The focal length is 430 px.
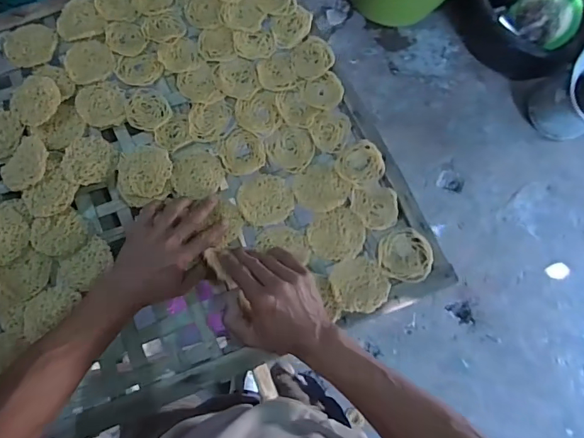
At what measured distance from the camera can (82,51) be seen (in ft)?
1.867

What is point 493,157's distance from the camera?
1.598 meters

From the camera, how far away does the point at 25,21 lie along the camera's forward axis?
0.565 m

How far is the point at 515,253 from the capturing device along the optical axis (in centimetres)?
152.8

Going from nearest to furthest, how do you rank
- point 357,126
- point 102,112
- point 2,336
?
1. point 2,336
2. point 102,112
3. point 357,126

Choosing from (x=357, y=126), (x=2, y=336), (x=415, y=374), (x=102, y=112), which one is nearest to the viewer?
(x=2, y=336)

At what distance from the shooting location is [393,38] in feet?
5.469

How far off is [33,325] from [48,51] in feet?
1.251

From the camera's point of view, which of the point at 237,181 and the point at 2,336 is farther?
the point at 237,181

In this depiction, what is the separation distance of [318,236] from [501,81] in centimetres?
137.5

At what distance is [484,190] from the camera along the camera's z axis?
156.4 cm

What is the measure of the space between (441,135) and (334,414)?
3.923ft

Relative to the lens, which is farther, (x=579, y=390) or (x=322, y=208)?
(x=579, y=390)

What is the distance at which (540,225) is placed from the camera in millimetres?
1562

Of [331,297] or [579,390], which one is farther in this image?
[579,390]

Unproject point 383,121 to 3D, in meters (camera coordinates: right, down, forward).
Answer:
(0.310, -0.347, 1.641)

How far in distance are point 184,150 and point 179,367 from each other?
0.921 feet

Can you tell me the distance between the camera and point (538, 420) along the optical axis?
135.9 cm

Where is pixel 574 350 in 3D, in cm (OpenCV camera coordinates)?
(80.0, 38.7, 143.6)

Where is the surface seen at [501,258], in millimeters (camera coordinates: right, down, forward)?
(639, 128, 1515)

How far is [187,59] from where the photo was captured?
0.598m

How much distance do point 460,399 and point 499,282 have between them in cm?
38.7

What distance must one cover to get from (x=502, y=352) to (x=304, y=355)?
1.143 meters
